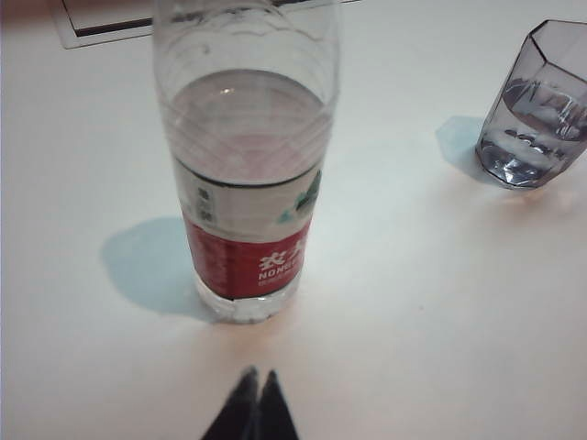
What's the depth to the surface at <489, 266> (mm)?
291 mm
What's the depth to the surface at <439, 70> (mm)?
428 mm
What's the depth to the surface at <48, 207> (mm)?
282 mm
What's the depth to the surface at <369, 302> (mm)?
265 mm
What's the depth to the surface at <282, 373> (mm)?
233 mm
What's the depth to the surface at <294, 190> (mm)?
154 mm
